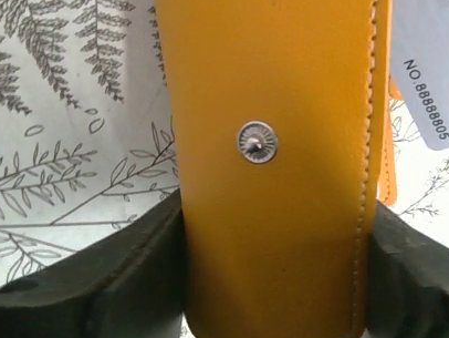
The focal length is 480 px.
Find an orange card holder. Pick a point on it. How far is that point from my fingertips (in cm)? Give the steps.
Where the fingertips would meet: pixel (272, 200), depth: about 14.9 cm
Orange card holder: pixel (274, 90), depth: about 9.6 cm
Forward = object depth - fingertip depth = 9.6 - 14.9 = -5.3 cm
Right of the fingertips: about 0.1 cm
Down from the fingertips: about -2.9 cm
Total distance = sqrt(forward^2 + right^2 + down^2) = sqrt((-5.3)^2 + 0.1^2 + (-2.9)^2) = 6.0 cm
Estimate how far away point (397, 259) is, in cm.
9.0
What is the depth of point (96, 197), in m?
0.145
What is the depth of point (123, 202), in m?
0.149
